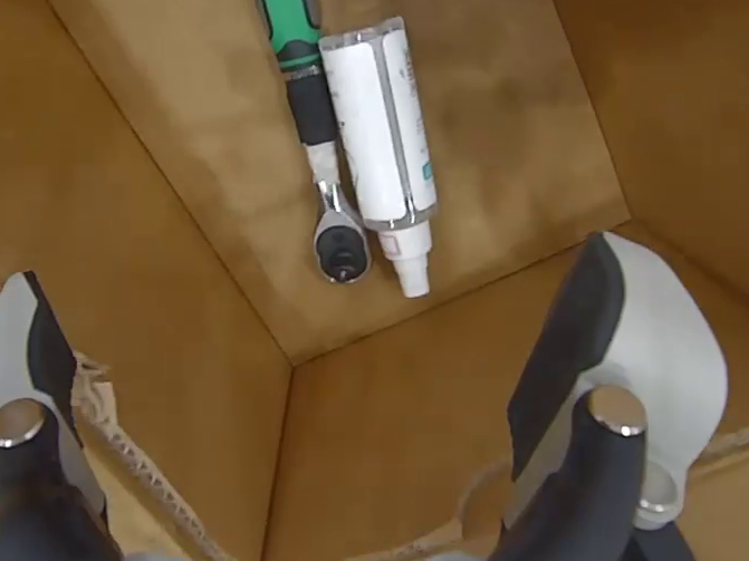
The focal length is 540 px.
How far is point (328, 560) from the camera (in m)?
0.21
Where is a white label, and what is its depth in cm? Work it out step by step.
Position in the image: (396, 48)
Endpoints: (393, 30), (426, 209)
Span in pixels = √((426 − 393)² + (209 − 30)²) = 182 px
Physical span ≈ 8.7 cm
Distance from the camera = focal length × physical span / span in pixels = 540 × 8.7 / 182 = 25.8 cm
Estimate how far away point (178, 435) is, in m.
0.21
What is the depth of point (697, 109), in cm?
18.2
